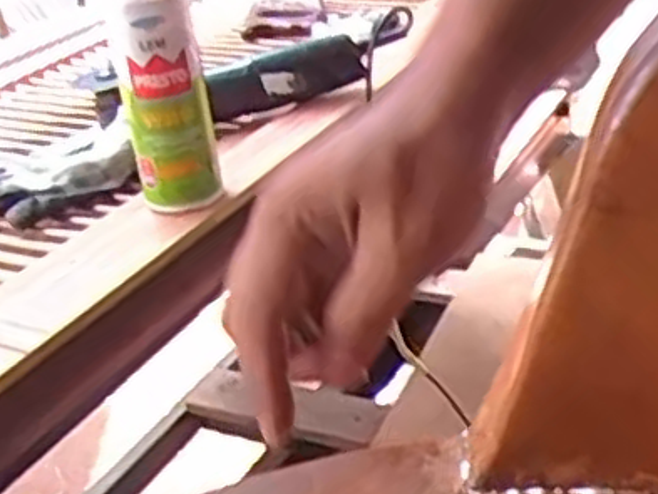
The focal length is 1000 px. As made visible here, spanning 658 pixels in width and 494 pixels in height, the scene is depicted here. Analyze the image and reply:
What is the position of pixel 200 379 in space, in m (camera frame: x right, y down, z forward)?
(-0.199, 0.205, 1.556)

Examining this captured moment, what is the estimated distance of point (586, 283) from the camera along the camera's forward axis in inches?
10.52

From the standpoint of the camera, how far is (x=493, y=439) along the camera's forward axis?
0.291 meters

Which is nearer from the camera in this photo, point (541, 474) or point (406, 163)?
point (541, 474)

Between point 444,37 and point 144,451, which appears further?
point 144,451

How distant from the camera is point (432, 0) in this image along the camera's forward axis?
1.367 meters

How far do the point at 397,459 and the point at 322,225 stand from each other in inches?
3.38

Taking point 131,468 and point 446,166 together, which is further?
point 131,468

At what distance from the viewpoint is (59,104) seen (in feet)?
4.262

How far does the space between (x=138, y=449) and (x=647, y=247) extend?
1338 mm

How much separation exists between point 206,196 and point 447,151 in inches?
19.91

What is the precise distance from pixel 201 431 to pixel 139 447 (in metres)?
0.095

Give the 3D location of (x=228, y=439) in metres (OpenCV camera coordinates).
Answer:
(-0.155, 0.297, 1.546)

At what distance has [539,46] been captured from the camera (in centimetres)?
38.1

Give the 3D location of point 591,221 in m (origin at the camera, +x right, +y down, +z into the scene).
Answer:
(0.070, -0.007, 0.264)

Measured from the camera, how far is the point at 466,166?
1.159ft

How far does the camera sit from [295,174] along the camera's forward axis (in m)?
0.359

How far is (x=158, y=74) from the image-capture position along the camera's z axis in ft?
2.538

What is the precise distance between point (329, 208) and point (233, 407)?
4.102 ft

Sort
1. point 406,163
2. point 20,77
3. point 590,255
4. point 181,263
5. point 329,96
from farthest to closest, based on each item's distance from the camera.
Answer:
point 20,77 → point 329,96 → point 181,263 → point 406,163 → point 590,255

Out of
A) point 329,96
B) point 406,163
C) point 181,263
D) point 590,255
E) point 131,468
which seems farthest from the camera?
point 131,468

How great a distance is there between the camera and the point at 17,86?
1269mm
